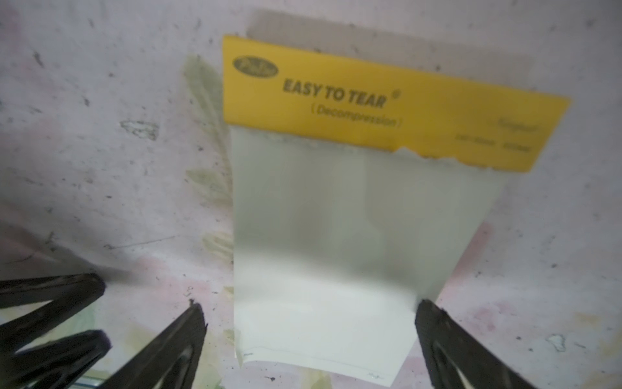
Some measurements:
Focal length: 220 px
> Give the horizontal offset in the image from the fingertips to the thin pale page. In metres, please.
Right by 0.005m.
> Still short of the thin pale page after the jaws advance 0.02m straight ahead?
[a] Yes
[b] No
b
